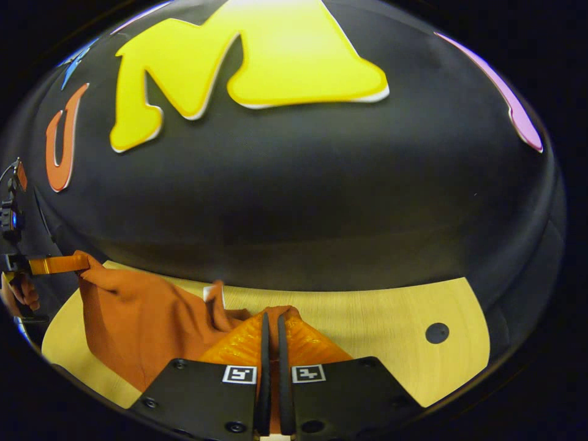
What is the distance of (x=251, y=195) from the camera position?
212 mm

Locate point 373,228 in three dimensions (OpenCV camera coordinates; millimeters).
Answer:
(102, 11, 236)

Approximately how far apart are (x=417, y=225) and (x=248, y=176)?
225mm

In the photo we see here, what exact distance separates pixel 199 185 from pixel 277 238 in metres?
0.125

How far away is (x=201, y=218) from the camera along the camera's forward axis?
23.8 cm

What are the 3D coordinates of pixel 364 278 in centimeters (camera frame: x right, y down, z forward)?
(12.9, 11.6, 32.3)

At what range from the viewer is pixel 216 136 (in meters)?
0.174

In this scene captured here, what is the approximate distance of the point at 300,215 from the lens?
8.92 inches

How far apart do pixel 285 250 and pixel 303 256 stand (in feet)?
0.101

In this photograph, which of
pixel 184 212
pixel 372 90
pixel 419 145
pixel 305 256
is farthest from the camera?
pixel 305 256

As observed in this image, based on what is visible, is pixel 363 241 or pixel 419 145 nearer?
pixel 419 145

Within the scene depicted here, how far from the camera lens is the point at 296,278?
0.335 metres

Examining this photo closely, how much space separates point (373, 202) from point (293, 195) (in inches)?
3.59

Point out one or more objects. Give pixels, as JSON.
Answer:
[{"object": "fabric", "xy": [143, 319]}]

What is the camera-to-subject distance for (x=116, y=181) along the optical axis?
0.207m

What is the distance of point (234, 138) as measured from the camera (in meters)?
0.175

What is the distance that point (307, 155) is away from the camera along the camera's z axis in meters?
0.180

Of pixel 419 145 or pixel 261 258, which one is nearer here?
pixel 419 145
